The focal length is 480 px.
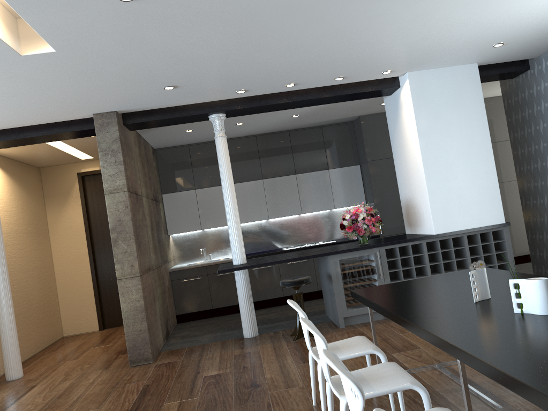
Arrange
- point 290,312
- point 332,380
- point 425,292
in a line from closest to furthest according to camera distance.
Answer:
point 332,380 < point 425,292 < point 290,312

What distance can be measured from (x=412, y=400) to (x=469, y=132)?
149 inches

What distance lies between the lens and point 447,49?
17.4 ft

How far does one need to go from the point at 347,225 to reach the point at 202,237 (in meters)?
3.27

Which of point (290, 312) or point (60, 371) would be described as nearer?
point (60, 371)

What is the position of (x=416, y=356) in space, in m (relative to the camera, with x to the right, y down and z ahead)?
(1.29, 1.36, 4.30)

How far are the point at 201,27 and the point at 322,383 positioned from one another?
2.79 metres

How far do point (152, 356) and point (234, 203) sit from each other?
6.87 feet

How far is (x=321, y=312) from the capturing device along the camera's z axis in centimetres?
690

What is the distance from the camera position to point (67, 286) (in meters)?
8.31

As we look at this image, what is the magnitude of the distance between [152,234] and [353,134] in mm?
4020

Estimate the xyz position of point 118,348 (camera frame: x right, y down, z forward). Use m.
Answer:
(-2.17, 2.00, 6.63)

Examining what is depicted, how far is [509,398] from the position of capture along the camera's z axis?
3.14 metres

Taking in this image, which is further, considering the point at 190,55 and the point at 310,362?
the point at 190,55

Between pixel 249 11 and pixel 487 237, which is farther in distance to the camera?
pixel 487 237

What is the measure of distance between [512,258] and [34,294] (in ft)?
22.7

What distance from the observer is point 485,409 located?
3.05m

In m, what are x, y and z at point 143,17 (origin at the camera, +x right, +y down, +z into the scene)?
(-0.94, -1.35, 3.42)

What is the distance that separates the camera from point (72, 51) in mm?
3804

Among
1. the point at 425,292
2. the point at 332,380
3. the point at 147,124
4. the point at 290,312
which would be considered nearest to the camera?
the point at 332,380

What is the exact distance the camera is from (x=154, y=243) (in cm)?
686

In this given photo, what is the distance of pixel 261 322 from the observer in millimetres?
6879

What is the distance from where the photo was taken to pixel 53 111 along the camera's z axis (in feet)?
17.3
